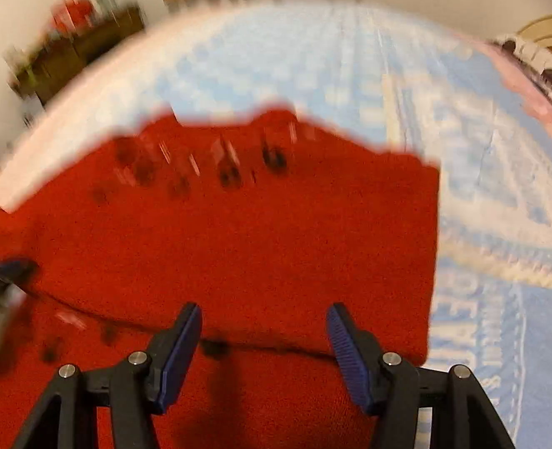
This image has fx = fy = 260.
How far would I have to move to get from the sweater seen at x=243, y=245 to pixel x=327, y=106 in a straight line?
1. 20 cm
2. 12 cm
1
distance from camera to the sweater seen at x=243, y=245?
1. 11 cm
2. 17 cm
2
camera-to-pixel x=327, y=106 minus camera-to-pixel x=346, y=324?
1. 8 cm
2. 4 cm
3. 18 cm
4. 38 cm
3
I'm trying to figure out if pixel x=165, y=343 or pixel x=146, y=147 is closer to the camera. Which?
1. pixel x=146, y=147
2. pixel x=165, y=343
2
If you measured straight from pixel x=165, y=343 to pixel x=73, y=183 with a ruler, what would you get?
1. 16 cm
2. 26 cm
2
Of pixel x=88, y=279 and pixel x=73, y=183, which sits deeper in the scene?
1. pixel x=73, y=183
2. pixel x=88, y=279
1
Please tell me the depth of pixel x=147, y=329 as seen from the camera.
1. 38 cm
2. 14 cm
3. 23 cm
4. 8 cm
2
